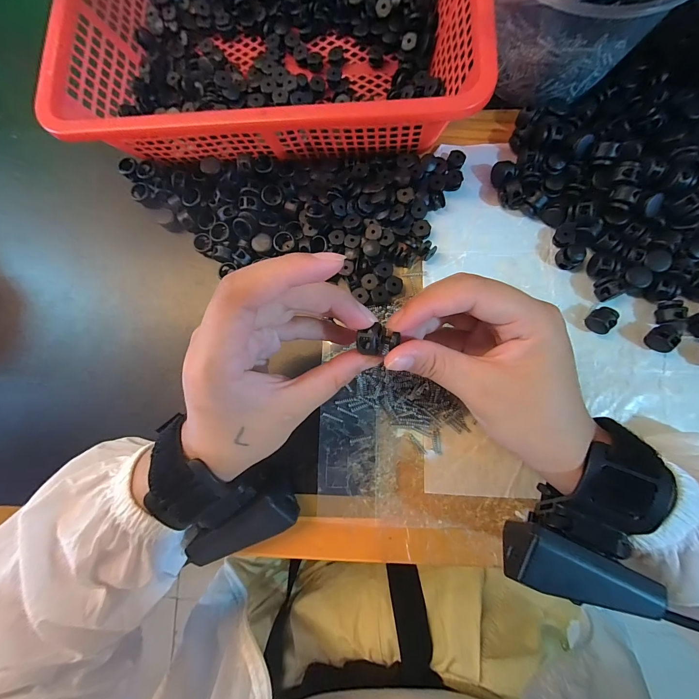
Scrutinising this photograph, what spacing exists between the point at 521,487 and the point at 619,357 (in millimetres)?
117

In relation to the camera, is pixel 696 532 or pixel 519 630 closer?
pixel 696 532

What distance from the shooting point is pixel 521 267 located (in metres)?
0.240

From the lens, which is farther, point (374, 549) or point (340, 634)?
point (340, 634)

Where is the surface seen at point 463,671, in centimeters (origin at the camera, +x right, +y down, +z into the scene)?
(9.9, 27.8, 27.3)

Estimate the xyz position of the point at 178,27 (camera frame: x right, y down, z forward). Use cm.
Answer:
(-15.2, -28.6, 28.5)

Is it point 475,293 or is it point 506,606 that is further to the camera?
point 506,606

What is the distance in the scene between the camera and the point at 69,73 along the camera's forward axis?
0.231 metres

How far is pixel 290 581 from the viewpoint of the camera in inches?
14.50

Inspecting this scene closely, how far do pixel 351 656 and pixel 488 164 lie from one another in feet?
1.493

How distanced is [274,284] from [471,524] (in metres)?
0.211

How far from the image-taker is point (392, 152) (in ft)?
0.824

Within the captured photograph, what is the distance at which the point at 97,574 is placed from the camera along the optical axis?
193mm

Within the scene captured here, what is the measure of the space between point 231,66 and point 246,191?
0.427 ft

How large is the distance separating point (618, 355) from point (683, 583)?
0.135m

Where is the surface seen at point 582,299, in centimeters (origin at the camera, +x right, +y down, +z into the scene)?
(17.3, -3.7, 22.9)

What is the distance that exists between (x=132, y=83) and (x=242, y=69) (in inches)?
3.60

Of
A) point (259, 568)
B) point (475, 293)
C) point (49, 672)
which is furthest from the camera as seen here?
point (259, 568)

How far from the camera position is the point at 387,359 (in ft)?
0.513

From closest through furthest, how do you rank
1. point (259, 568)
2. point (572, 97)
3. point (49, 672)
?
point (49, 672) < point (572, 97) < point (259, 568)

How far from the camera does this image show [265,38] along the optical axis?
0.279 metres

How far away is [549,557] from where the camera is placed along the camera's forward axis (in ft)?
0.522

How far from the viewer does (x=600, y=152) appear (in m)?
0.217
